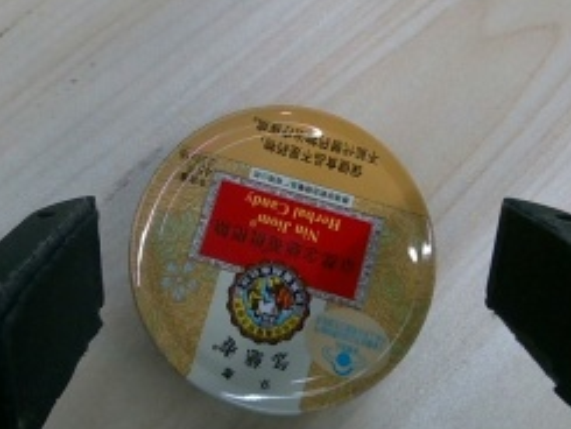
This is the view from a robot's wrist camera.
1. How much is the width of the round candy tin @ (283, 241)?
68mm
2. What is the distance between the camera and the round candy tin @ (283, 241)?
114mm
